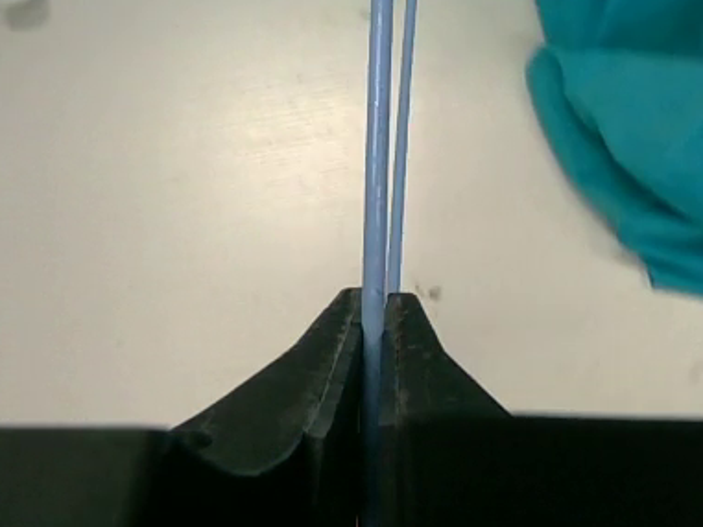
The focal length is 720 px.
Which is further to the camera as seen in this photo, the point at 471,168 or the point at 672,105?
the point at 471,168

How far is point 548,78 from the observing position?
429 millimetres

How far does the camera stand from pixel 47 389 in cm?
46.4

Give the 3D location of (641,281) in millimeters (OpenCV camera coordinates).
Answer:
(177, 11, 430)

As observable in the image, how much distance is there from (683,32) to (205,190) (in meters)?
0.319

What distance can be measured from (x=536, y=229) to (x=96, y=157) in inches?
11.27

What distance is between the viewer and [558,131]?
430 millimetres

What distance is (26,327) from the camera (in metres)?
0.471

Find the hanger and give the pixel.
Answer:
(381, 46)

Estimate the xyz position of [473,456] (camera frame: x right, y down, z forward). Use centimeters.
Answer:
(0.6, 0.9, 3.3)

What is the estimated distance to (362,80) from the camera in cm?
46.3

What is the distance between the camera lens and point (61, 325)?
1.535 feet

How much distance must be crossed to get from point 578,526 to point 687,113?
0.393m

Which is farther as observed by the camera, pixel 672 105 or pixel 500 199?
pixel 500 199

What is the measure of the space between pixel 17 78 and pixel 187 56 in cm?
11.6

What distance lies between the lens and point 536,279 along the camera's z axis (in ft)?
1.433

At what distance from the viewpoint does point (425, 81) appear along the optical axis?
45.8 centimetres
